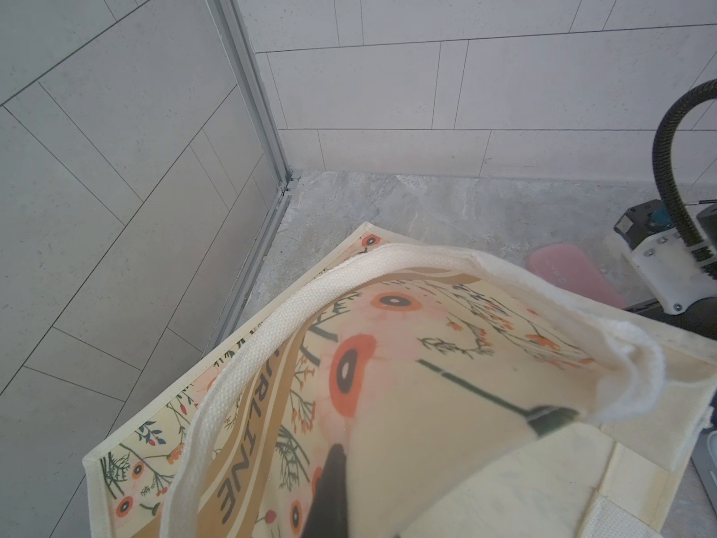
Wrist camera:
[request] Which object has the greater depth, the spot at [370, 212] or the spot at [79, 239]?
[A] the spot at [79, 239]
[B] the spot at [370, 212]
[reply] B
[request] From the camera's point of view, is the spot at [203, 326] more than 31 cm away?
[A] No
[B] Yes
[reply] B
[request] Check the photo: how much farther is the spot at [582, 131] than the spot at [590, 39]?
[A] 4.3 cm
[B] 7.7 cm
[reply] B
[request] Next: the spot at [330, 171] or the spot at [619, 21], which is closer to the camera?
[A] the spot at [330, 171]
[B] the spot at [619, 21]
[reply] B
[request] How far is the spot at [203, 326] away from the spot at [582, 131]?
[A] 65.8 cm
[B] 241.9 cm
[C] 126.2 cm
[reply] A
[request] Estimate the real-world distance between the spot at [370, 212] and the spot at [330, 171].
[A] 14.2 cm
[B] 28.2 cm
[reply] A
